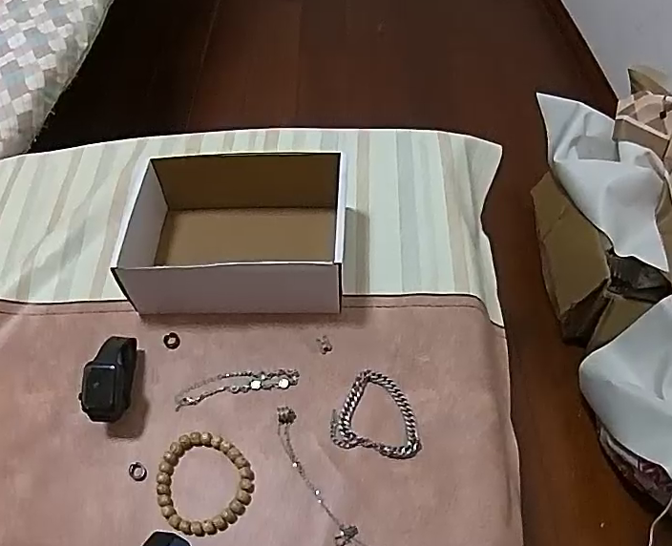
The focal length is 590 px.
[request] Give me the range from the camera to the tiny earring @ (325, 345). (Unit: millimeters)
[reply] 474 mm
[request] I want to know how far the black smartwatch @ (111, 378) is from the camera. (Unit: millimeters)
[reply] 415 mm
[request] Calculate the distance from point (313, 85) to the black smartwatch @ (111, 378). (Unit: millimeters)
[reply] 1110 mm
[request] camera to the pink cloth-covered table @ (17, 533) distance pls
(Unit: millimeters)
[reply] 389 mm
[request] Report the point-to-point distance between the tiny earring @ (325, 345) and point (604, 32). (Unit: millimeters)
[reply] 1236 mm
